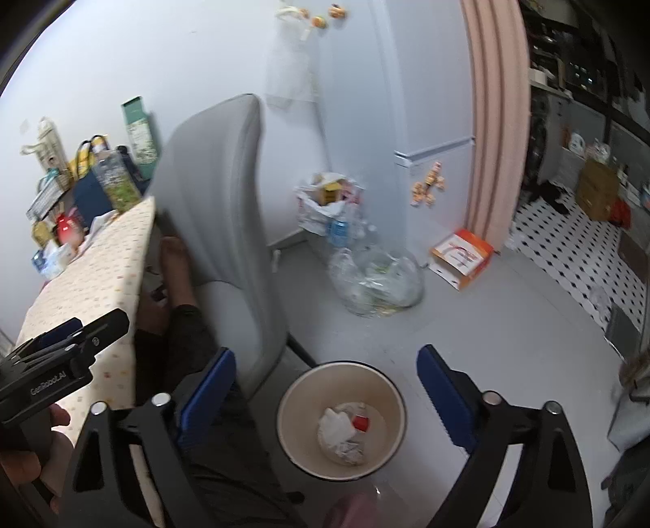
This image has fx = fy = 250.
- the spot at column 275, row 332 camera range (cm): 50.4
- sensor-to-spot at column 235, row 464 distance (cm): 25.4
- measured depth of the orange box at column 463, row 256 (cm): 98.6
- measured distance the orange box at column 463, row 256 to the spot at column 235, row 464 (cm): 109.8
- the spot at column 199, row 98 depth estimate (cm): 71.0
